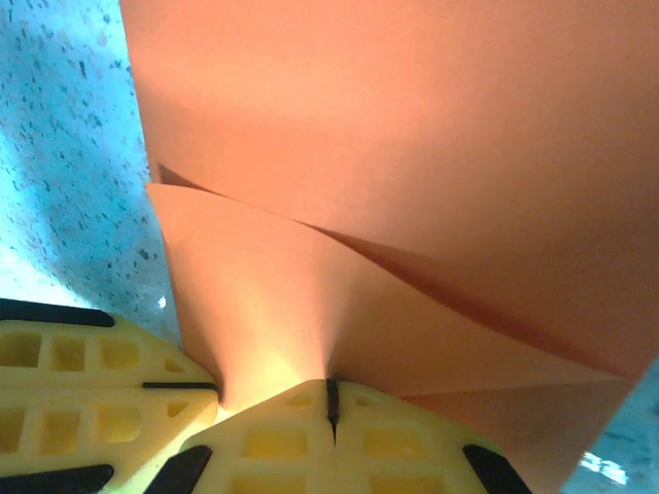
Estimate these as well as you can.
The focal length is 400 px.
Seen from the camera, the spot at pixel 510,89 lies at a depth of 5.0cm.
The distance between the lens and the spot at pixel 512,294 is 6.1cm.
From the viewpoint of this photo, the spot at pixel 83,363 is 10.8cm away.
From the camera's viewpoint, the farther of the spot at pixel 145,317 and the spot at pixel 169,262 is the spot at pixel 145,317.
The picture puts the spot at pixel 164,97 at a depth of 8.2cm.
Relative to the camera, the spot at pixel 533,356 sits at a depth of 6.4cm.
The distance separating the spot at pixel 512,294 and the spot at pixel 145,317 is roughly 11.3cm.
